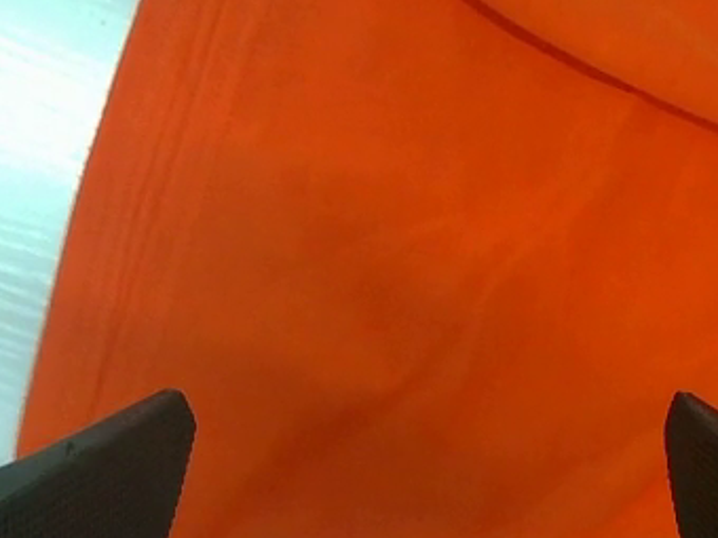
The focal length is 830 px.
Relative to the camera, pixel <632, 475> sits at a depth of 32.2 centimetres.
Of pixel <148, 482> and pixel <598, 475>, the more remote from the camera is pixel <598, 475>.
The distance separating pixel <632, 475> and pixel <364, 406> is roughly 11.6 centimetres.
distance from pixel <237, 414> to pixel <360, 247> is roughly 7.2 centimetres
